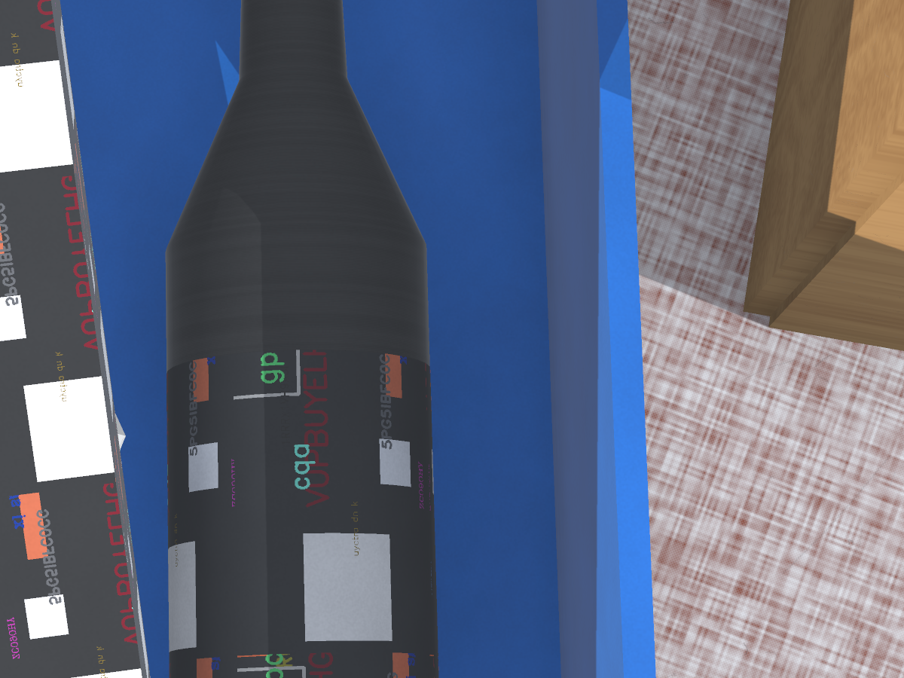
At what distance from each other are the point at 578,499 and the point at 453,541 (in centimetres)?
8.1

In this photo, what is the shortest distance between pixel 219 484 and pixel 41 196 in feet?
0.632

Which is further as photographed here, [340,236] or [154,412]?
[154,412]

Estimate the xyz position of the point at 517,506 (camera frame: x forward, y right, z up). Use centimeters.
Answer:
(78.0, 2.0, -5.1)

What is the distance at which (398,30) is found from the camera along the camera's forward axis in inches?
31.66

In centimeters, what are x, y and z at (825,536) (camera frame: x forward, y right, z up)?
(78.5, 11.4, -6.0)

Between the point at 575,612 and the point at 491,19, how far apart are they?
197 mm

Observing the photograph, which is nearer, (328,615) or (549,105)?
(328,615)

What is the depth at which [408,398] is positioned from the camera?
723 mm

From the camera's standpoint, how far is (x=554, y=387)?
77.2 cm

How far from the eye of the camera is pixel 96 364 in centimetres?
54.1

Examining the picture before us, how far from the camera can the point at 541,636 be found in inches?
30.44

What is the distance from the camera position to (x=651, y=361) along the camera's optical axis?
793 millimetres

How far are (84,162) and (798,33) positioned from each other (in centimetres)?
22.1

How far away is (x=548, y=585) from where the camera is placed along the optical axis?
0.776 metres

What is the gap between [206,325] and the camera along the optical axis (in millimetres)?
718

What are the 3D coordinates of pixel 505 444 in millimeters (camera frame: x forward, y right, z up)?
(783, 16, -32)

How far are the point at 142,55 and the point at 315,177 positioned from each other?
0.341 ft

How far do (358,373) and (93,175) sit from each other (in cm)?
13.1

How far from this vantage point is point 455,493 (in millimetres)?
780
